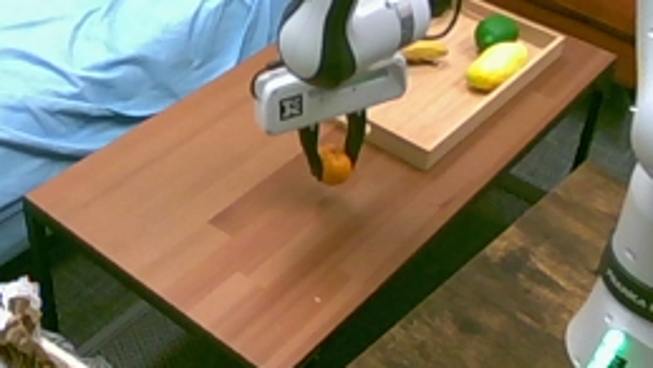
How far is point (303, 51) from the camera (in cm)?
104.5
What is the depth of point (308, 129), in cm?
125.4
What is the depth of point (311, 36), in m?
1.03
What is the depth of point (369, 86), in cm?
124.7
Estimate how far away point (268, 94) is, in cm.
119.8
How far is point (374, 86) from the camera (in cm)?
125.0
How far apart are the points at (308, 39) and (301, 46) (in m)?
0.01
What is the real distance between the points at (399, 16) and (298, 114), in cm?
21.8
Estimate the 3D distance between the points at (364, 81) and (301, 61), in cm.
21.3
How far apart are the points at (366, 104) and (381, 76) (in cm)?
4.0
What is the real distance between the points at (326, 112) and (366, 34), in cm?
22.8
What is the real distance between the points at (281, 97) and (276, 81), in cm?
2.0
